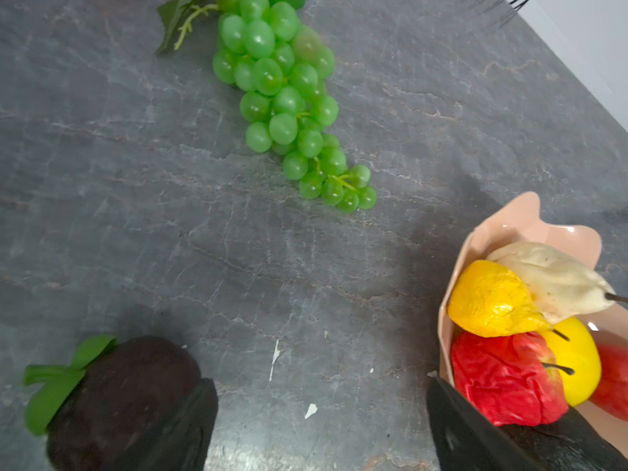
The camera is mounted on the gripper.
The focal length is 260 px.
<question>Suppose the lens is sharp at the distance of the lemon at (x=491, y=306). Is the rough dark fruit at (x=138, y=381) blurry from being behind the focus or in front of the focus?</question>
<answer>in front of the focus</answer>
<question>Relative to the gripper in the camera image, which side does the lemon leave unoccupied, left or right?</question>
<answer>left</answer>
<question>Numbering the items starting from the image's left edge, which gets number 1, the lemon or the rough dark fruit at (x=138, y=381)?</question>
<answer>the rough dark fruit</answer>
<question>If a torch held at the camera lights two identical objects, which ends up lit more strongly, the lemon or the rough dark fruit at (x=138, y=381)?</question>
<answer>the rough dark fruit</answer>
